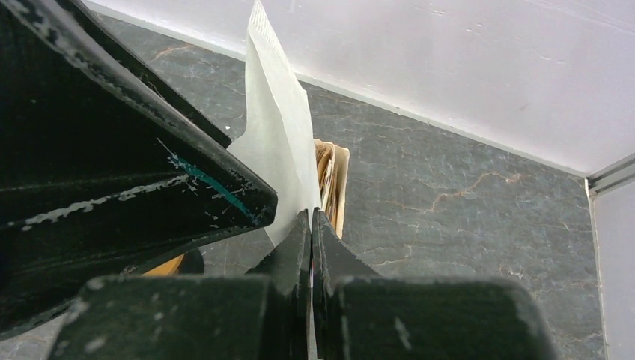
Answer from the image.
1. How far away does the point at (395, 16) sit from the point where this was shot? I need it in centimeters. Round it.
48 centimeters
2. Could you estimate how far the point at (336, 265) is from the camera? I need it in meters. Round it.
0.08 meters
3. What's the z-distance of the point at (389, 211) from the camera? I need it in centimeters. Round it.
51 centimeters
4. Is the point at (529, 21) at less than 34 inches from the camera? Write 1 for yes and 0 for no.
1
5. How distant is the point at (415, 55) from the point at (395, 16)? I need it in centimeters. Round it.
7 centimeters
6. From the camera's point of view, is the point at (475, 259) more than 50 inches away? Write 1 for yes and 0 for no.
0
